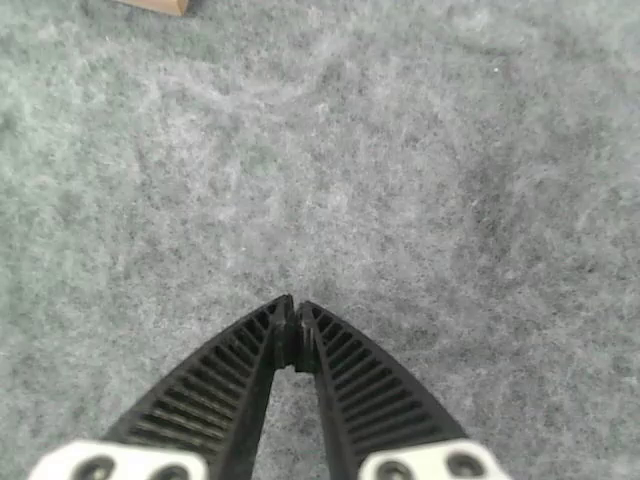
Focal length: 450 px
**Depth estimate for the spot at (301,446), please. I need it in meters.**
0.130 meters

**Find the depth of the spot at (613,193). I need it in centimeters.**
14.8 centimeters

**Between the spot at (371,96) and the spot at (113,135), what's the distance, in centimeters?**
7.6 centimeters

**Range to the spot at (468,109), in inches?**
5.6 inches

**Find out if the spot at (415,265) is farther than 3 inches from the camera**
yes

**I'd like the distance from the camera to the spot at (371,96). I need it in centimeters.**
14.0 centimeters

